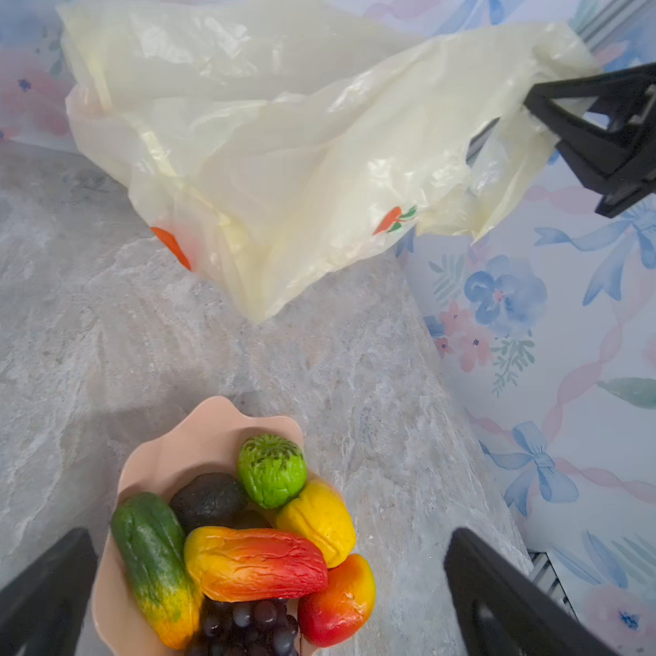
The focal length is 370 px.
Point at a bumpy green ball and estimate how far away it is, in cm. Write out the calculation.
Position in the image: (273, 472)
Edge pixels: (240, 479), (304, 461)
Size in pixels = √((304 − 240)² + (479 − 461)²) = 66 px
Physical size ≈ 6.5 cm
Distance = focal length × physical size ÷ size in pixels = 370 × 6.5 ÷ 66 = 36.4 cm
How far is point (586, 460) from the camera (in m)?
0.65
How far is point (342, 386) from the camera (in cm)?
55.4
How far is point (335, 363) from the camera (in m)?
0.57
